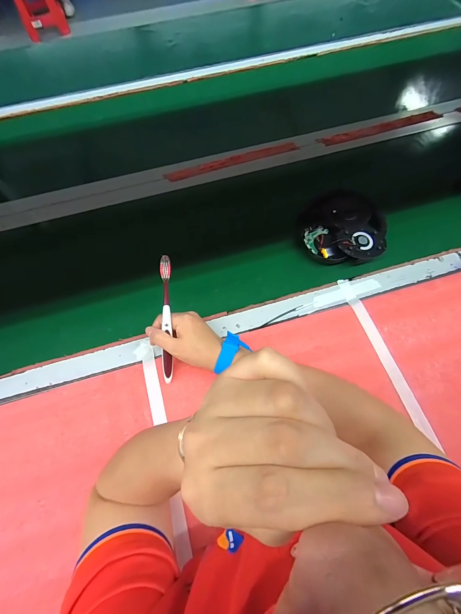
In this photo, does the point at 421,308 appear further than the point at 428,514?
Yes

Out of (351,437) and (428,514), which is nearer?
(428,514)

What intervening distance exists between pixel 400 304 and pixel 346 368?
14.6cm

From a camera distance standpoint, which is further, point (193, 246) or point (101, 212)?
point (193, 246)

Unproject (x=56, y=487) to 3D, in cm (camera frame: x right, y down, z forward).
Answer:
(-23.4, 24.2, 35.3)

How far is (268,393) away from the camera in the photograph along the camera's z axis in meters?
0.11

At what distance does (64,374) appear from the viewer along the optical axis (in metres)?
0.42

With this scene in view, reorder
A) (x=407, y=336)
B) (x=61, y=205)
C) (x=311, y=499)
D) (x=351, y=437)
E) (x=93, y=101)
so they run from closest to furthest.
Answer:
1. (x=311, y=499)
2. (x=351, y=437)
3. (x=407, y=336)
4. (x=61, y=205)
5. (x=93, y=101)

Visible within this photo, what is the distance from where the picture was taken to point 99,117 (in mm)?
736

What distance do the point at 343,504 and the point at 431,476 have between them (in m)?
0.26

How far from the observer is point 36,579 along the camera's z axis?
0.32m

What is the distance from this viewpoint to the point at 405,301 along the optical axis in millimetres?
431

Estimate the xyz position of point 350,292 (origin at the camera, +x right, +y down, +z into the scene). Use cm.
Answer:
(20.9, -2.6, 45.8)

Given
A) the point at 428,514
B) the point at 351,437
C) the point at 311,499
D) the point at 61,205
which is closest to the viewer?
the point at 311,499

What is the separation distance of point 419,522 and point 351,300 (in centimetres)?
29.7

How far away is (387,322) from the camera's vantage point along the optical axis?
42.3 cm

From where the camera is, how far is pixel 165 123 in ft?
2.52

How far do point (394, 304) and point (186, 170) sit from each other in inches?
19.43

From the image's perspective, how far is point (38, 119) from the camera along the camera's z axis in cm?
72.1

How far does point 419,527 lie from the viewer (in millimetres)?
234

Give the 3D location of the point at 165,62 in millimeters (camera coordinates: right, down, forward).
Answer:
(-195, -732, 786)

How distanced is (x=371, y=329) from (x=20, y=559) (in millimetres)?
566

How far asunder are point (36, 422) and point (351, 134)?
0.81 meters
